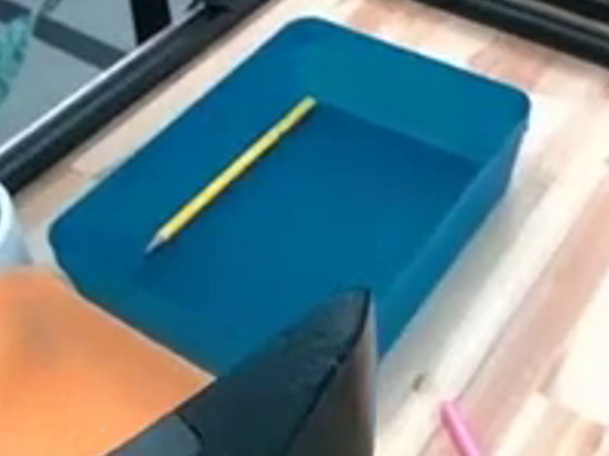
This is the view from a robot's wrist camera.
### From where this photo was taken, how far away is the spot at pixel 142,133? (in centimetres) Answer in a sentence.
Looking through the camera, the spot at pixel 142,133 is about 71.4 centimetres away.

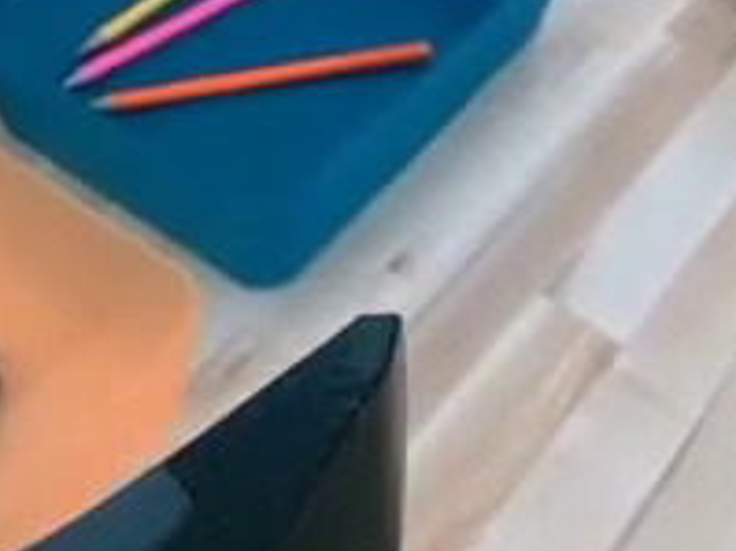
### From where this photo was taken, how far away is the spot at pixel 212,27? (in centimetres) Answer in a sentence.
Looking through the camera, the spot at pixel 212,27 is about 62.4 centimetres away.

